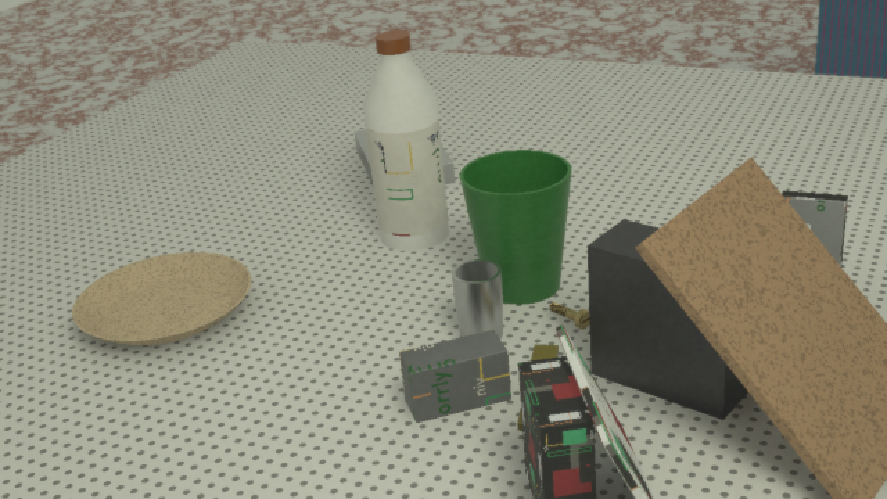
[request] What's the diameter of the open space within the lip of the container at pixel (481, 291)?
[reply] 33 millimeters.
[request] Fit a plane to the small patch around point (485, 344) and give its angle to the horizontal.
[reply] 0 degrees.
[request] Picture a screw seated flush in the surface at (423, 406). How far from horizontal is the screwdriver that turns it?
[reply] 0 degrees.
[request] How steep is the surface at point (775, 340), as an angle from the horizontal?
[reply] 45 degrees.
